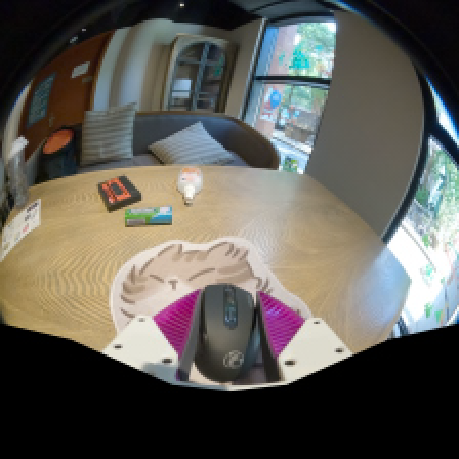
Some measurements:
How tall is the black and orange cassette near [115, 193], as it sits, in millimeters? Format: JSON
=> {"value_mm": 17}
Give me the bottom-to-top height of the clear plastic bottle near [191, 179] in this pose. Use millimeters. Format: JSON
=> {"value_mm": 26}
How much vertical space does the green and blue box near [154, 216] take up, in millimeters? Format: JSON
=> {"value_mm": 23}
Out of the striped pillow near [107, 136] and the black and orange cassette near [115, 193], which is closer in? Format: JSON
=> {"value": "black and orange cassette"}
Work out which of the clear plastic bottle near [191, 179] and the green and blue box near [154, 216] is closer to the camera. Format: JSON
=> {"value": "green and blue box"}
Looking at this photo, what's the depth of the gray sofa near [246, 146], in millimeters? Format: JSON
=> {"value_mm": 1233}
